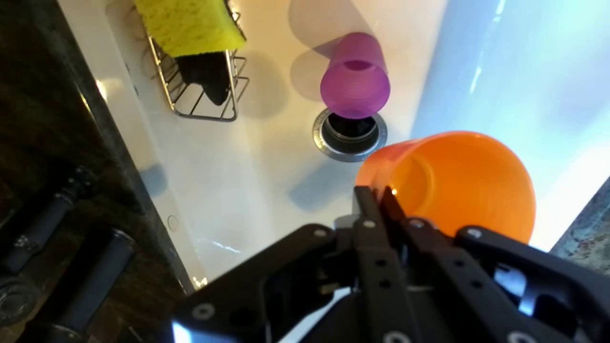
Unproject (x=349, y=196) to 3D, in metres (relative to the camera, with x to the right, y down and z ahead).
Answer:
(0.076, 0.043, 0.639)

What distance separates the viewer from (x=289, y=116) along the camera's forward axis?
0.54m

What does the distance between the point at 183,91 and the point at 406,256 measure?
327 mm

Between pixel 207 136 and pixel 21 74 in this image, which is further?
pixel 207 136

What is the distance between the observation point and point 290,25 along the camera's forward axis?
1.442 ft

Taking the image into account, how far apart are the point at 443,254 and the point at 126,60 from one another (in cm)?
32.3

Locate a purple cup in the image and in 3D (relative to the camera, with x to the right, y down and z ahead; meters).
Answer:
[357, 86], at (0.059, -0.103, 0.418)

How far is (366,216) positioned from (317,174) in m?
0.48

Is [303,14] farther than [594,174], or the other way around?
[594,174]

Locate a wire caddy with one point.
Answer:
[206, 115]

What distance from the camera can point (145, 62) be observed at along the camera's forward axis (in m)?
0.34

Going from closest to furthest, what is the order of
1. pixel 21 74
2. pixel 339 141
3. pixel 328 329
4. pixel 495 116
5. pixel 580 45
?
pixel 328 329 < pixel 21 74 < pixel 580 45 < pixel 495 116 < pixel 339 141

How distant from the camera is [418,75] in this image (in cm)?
45.8

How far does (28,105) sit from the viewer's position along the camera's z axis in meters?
0.30

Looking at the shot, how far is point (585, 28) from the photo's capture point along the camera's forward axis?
1.267 ft

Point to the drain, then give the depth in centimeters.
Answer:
(350, 137), 55.4 centimeters

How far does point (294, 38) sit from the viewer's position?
1.479ft

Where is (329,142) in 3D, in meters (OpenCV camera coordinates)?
(0.035, -0.049, 0.562)

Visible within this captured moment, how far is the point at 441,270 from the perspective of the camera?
95 millimetres

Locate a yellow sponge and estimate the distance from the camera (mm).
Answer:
[190, 24], 278 mm

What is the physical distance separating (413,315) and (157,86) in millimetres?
362
